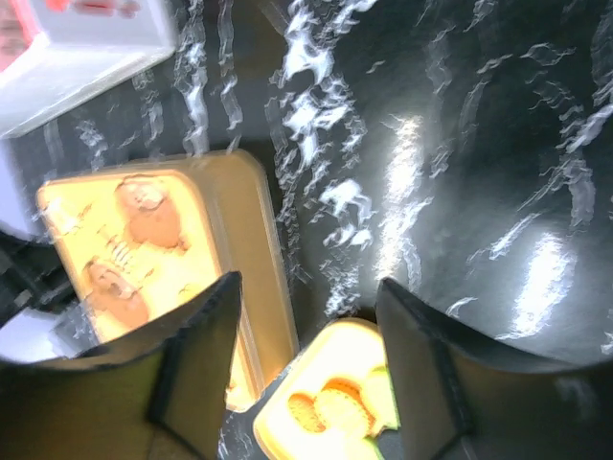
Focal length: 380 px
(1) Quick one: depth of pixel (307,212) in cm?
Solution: 25.0
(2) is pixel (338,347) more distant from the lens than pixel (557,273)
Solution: yep
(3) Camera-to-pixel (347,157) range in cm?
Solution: 21.9
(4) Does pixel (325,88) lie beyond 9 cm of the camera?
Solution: yep
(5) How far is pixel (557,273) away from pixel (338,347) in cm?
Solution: 15.1
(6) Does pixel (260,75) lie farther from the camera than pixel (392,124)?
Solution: yep
